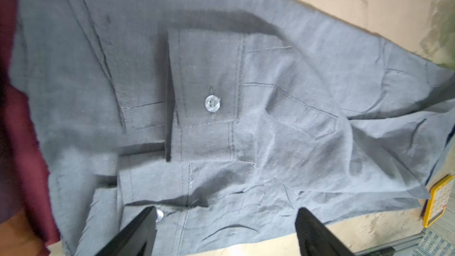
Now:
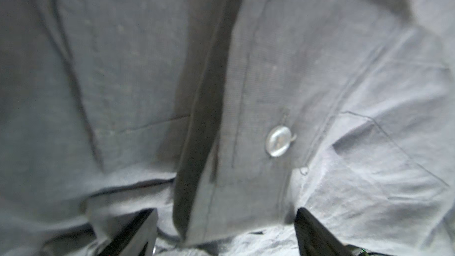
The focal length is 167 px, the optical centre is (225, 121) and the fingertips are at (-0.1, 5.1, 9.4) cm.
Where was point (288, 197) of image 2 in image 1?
[238, 143]
